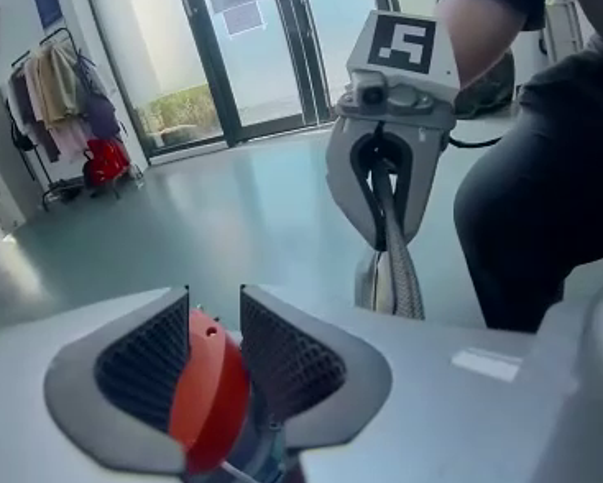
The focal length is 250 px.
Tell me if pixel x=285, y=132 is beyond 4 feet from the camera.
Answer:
Yes
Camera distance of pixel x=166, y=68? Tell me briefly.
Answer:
It's roughly 5.2 feet from the lens.
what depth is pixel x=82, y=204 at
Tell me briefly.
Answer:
About 5.4 feet from the camera.
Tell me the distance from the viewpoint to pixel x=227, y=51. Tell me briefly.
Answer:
Around 5.2 feet.
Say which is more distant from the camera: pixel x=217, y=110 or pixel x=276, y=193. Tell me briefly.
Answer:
Pixel x=217, y=110.
